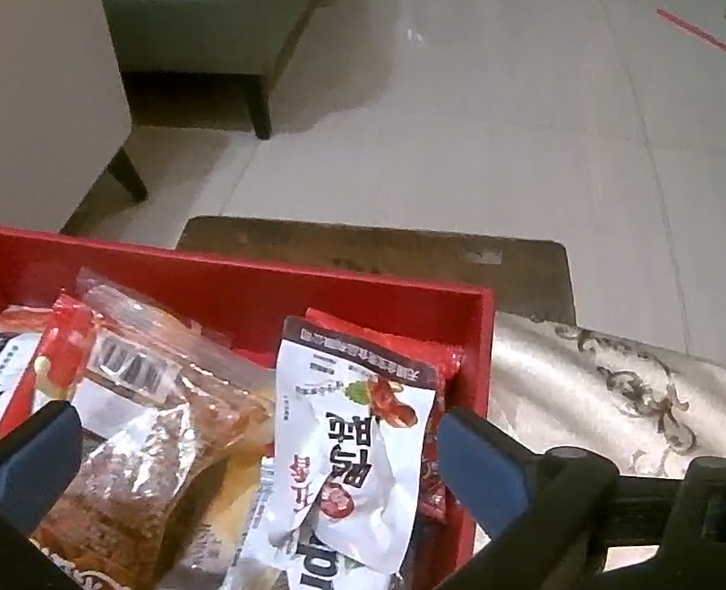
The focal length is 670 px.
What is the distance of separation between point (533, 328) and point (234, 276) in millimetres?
178

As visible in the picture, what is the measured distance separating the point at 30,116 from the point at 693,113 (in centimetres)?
101.3

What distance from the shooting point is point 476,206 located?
85.9cm

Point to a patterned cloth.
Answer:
[650,418]

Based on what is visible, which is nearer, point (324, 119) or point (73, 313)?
point (73, 313)

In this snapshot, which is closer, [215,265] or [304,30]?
[215,265]

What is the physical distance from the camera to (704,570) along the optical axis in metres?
0.063

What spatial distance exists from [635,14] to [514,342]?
1241 millimetres

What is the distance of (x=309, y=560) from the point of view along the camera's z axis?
21.9cm

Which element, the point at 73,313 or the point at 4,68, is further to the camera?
the point at 4,68

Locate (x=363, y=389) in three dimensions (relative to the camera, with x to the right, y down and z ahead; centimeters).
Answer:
(0.0, 3.6, 25.3)

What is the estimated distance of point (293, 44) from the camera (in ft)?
3.819

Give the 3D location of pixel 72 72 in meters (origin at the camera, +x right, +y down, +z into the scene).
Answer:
(-0.302, -0.235, 0.629)

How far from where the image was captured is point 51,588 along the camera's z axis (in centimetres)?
5.8

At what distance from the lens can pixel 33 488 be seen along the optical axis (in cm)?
9.9

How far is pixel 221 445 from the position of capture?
0.241 metres

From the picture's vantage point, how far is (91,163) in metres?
0.705

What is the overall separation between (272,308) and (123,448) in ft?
0.367
